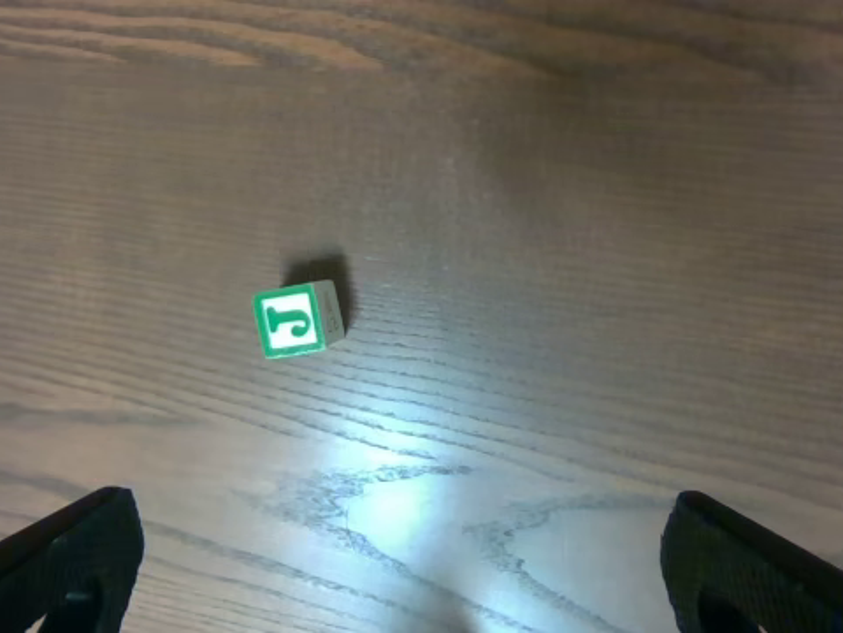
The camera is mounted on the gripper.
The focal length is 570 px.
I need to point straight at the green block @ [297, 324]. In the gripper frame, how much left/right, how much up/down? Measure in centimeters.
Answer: left: 4.2cm; down: 3.9cm
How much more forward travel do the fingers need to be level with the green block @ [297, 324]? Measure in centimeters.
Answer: ~15.0cm
